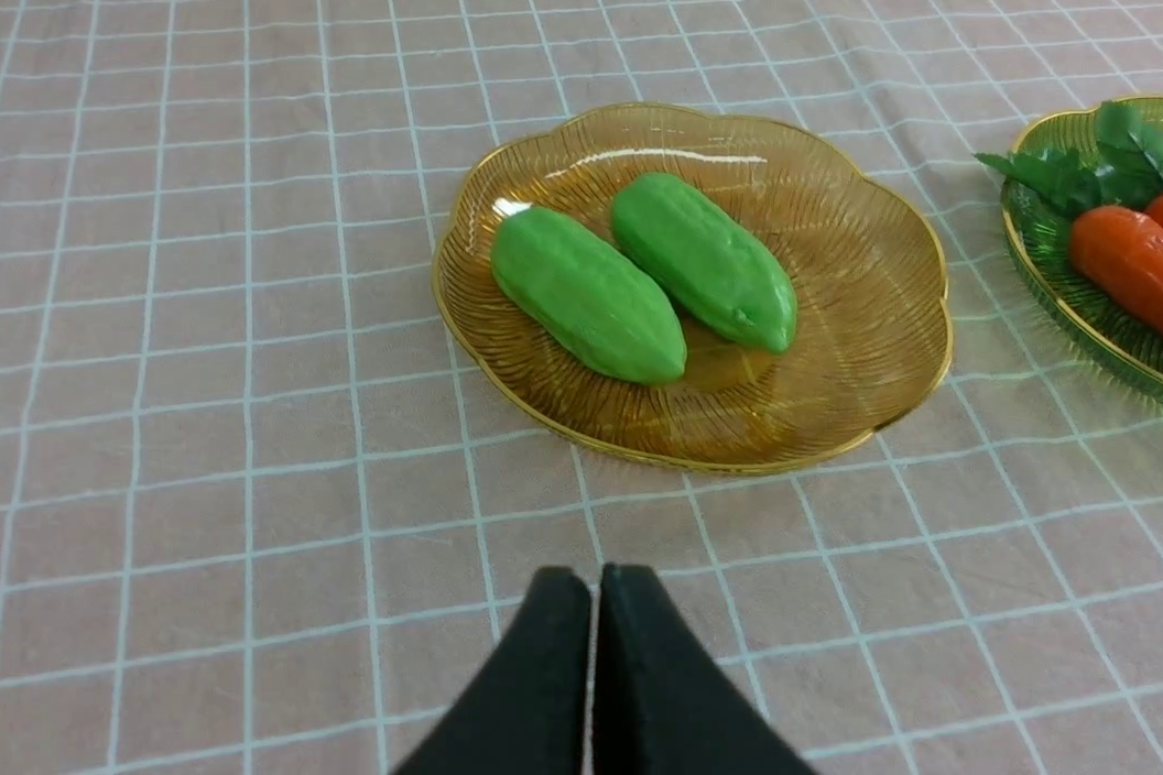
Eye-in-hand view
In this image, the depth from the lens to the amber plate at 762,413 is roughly 46.6 centimetres.
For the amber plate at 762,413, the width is 24.6 centimetres.
